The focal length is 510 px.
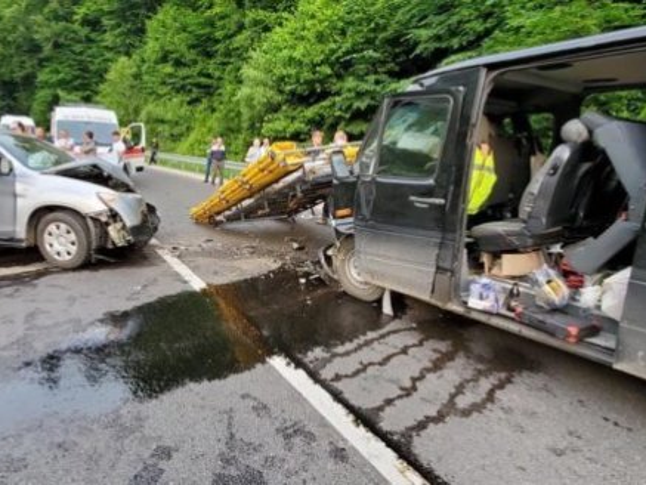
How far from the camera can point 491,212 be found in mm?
5234

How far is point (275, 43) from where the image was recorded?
19696mm

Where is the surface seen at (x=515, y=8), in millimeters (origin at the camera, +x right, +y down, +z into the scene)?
(3830, -4716, 10799)

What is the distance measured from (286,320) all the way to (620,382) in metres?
2.67

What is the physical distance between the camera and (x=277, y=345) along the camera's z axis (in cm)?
429

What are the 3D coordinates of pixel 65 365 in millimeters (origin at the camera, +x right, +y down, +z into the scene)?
(-1915, 920, 3662)

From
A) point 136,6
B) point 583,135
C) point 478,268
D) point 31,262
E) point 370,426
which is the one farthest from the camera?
point 136,6

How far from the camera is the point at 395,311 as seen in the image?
5.25 m

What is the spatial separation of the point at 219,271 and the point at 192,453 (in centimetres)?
389

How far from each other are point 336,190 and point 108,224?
2861mm

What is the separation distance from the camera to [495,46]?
10703mm

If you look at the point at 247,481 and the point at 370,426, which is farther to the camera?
the point at 370,426

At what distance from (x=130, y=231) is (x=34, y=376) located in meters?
3.01

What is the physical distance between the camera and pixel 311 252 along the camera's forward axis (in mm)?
7794

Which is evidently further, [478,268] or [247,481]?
[478,268]

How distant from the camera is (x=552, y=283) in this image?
12.7 ft

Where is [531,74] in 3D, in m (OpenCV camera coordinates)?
(1.77, -1.43, 4.60)

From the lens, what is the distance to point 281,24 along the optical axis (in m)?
23.5

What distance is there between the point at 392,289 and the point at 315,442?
6.78ft

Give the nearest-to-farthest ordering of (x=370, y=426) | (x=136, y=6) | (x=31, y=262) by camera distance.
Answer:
(x=370, y=426)
(x=31, y=262)
(x=136, y=6)

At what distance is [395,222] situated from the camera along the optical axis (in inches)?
180

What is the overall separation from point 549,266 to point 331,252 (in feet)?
7.92

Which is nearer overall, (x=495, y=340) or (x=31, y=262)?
(x=495, y=340)
